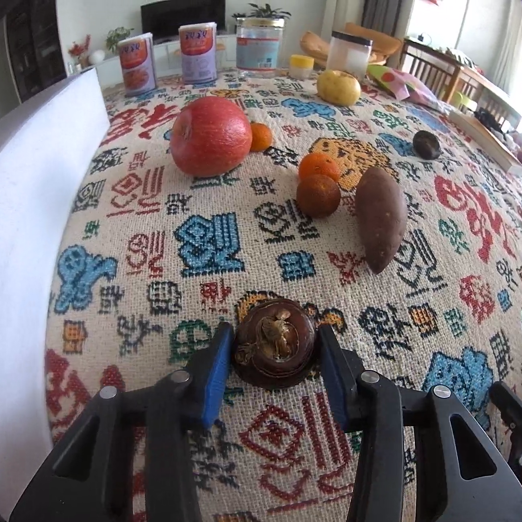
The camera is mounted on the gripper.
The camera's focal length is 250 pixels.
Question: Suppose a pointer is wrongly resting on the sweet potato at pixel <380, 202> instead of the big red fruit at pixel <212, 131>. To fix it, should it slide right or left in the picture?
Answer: left

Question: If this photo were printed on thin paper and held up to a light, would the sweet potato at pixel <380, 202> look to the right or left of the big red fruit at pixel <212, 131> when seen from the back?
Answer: left

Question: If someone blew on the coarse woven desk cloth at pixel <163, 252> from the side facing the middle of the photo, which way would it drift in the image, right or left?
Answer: left

